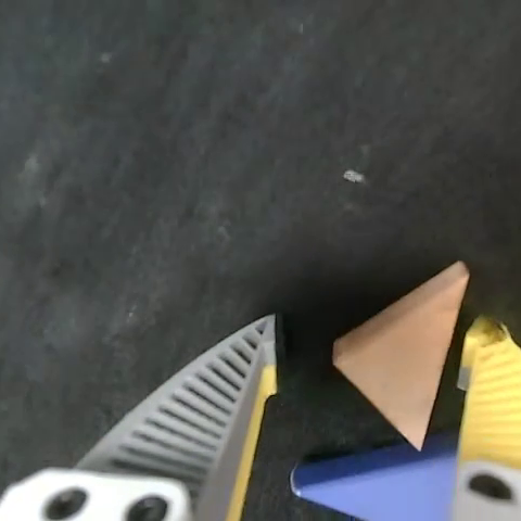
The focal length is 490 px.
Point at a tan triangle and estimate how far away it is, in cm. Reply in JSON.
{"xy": [407, 347], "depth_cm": 11.1}
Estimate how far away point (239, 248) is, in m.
0.107
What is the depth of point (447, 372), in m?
0.120
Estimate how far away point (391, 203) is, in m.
0.103
